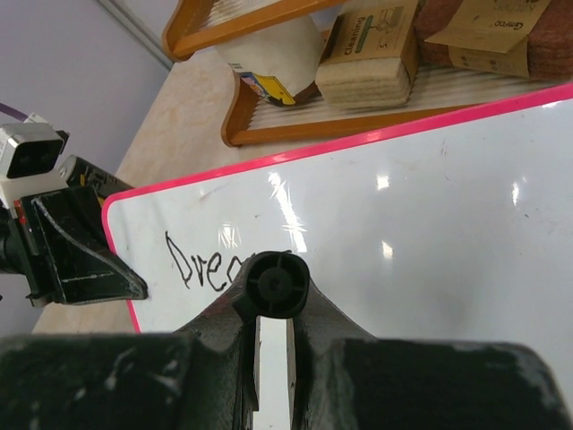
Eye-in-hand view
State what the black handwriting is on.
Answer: On the white board
What's the spatial distance between the surface at (281, 116) and the surface at (162, 150)?
Answer: I get 27.2 cm.
Calculate the distance from the surface at (147, 215) to the surface at (54, 313).
Answer: 48.4 cm
What's the as-the-crow-flies distance from the surface at (162, 91) to the point near (270, 283)?
Answer: Straight line: 78.3 cm.
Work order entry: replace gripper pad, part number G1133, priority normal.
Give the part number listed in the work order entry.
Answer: The part number listed is G1133.
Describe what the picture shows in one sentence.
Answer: A wrist or gripper camera looks over a white board with a pink edge and black handwriting on it, with another robotic gripper at the left and wooden-edged trays holding packages and a white container behind.
Tell me the distance from the viewpoint to the surface at (465, 292).
Answer: 17.3 cm from the camera.
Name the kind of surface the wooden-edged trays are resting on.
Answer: They are resting on a light tan or beige surface.
